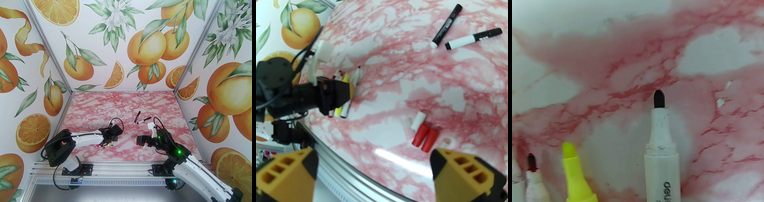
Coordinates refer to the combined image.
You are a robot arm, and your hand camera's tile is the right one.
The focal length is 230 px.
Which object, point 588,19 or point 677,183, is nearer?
point 677,183

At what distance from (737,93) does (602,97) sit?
64 millimetres

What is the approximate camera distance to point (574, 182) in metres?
0.09

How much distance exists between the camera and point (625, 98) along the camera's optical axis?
10.4cm

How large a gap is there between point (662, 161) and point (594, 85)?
0.155ft

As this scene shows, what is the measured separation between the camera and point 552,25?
0.11m

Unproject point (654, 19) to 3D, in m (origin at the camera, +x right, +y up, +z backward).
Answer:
(0.007, 0.040, -0.106)

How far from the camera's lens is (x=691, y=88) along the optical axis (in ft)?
0.34

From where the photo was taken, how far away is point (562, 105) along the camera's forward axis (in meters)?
0.11

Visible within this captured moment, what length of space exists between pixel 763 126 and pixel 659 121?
53 mm

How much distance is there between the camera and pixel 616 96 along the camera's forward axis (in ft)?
0.34

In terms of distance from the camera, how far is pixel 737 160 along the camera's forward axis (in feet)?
0.32

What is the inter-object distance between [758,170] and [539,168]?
11.1cm

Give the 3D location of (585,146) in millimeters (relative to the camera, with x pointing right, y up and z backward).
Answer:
(-25, -21, -104)

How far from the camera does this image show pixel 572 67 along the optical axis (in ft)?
0.35
